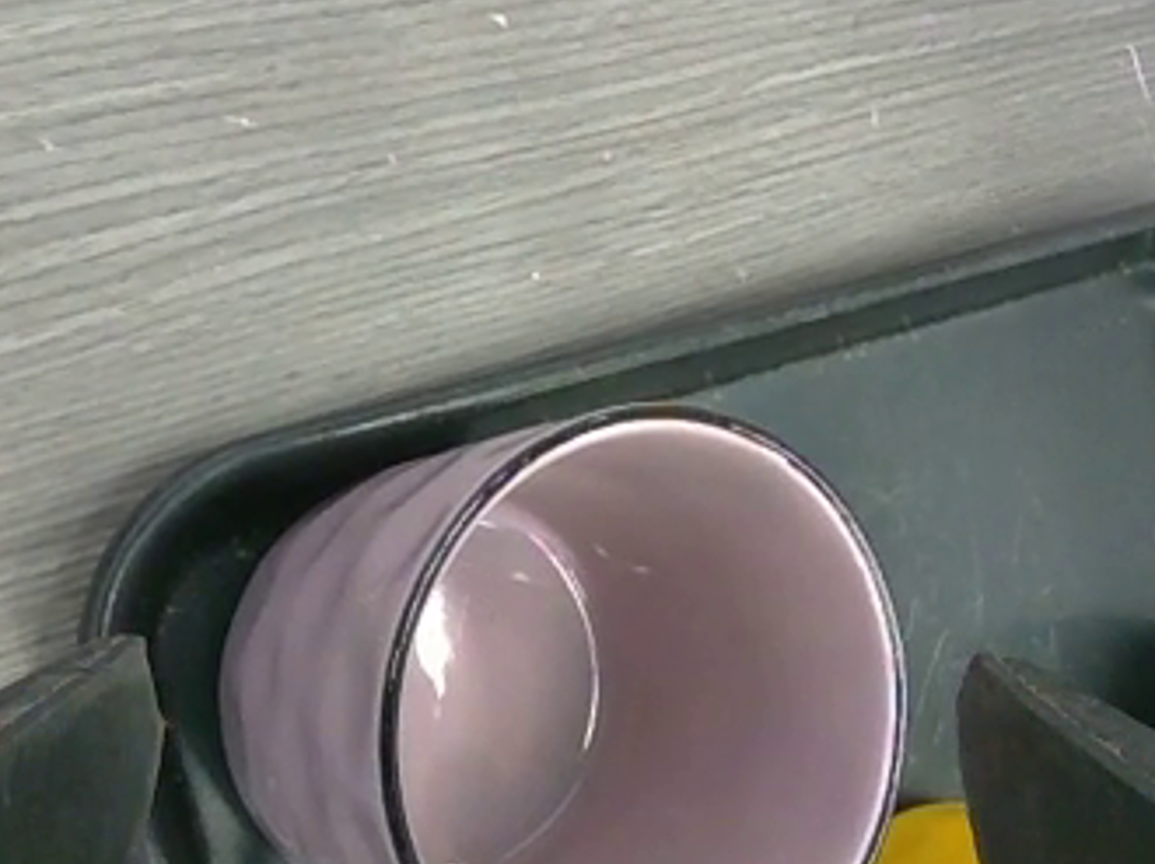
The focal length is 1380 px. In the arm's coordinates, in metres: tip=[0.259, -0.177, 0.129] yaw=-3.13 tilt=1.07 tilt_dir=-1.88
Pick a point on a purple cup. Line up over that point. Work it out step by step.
Purple cup: pixel (330, 683)
Where the gripper would land: (245, 664)
Gap right in the image ~ -0.007 m, ignoring height (the point only appears right of the landing spot because of the viewpoint)
Gap up in the image ~ -0.002 m
Image right, in the arm's axes = (cos(yaw), sin(yaw)) = (cos(-3.13), sin(-3.13)) = (-1.000, -0.012)
Image up, in the arm's axes = (-sin(yaw), cos(yaw)) = (0.012, -1.000)
Move = gap right * image right + gap up * image up = -0.007 * (-1.000, -0.012) + (-0.002) * (0.012, -1.000) = (0.007, 0.002) m
New position = tip + move = (0.259, -0.177) + (0.007, 0.002) = (0.266, -0.175) m
Length of the move = sqrt(0.007**2 + 0.002**2) = 0.007 m
Lined up before moving (within 0.02 m)? 0.007 < 0.02, so yes
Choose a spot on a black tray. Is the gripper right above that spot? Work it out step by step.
Black tray: pixel (1135, 404)
Where the gripper would land: (245, 664)
Gap right in the image ~ 0.249 m
Gap up in the image ~ 0.074 m
Image right, in the arm's axes = (cos(yaw), sin(yaw)) = (cos(-3.13), sin(-3.13)) = (-1.000, -0.012)
Image up, in the arm's axes = (-sin(yaw), cos(yaw)) = (0.012, -1.000)
Move = gap right * image right + gap up * image up = 0.249 * (-1.000, -0.012) + 0.074 * (0.012, -1.000) = (-0.248, -0.077) m
New position = tip + move = (0.259, -0.177) + (-0.248, -0.077) = (0.011, -0.254) m
Length of the move = sqrt((-0.248)**2 + (-0.077)**2) = 0.260 m
Lined up (within 0.02 m)? 0.260 >= 0.02, so no
